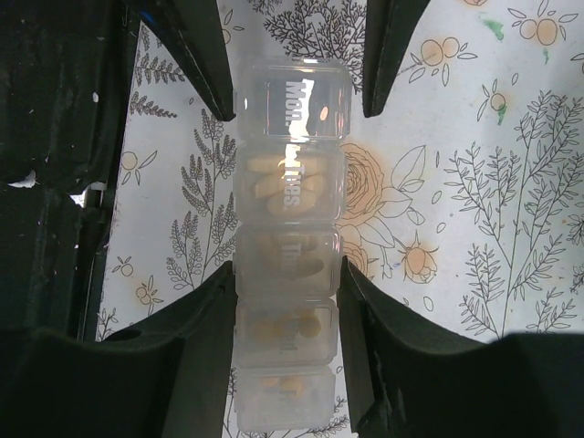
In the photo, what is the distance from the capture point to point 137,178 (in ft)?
0.554

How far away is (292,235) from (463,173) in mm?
102

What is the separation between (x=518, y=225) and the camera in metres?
0.184

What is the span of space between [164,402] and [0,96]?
17.7 cm

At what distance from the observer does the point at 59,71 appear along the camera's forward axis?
0.545 ft

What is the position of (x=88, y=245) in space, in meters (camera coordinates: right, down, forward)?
(-0.099, 0.011, 0.173)

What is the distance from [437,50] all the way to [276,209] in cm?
11.9

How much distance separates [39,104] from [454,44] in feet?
0.662

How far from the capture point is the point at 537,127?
0.181 m

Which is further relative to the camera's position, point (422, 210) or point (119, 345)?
point (422, 210)

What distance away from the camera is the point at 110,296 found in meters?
0.172

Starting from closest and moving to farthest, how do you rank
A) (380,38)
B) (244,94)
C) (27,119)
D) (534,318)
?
(380,38) → (244,94) → (27,119) → (534,318)

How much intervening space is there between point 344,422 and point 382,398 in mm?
126

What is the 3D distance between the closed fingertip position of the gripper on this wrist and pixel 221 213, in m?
0.047

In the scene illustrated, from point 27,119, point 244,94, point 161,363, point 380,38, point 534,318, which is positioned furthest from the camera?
point 534,318

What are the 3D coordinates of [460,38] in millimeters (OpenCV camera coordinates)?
(83, -91, 176)

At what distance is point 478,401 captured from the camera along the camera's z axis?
0.146 feet

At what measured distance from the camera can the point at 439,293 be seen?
7.22 inches

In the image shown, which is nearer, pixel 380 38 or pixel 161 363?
pixel 161 363

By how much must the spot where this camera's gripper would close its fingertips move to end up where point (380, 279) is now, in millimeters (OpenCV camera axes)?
(46, 9, 31)

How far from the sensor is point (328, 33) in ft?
0.561

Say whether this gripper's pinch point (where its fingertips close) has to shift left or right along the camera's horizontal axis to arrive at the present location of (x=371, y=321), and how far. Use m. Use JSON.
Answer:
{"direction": "right", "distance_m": 0.021}

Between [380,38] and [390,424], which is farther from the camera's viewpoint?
[380,38]

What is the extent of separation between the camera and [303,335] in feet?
0.460

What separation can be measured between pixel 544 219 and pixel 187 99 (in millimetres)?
190

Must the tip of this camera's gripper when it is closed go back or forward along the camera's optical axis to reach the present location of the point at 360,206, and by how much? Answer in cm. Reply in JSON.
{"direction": "forward", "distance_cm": 2.8}

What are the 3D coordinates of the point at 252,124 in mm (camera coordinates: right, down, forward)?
(-15, -36, 131)
